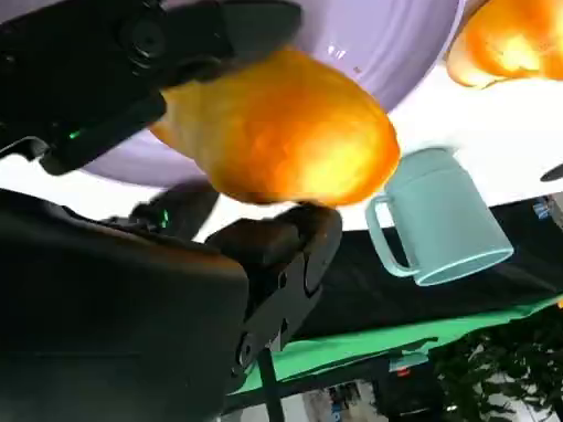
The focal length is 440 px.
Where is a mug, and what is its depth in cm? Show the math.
Pixel: (450, 234)
Edge pixels: (378, 254), (478, 193)
Size in the image = sqrt((478 - 378)**2 + (254 - 193)**2) = 117 px
True size ~ 9.4 cm
Depth = focal length * true size / size in the image = 440 * 9.4 / 117 = 35.4 cm
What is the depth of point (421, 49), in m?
0.218
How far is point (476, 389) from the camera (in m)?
3.482
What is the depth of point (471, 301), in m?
0.814
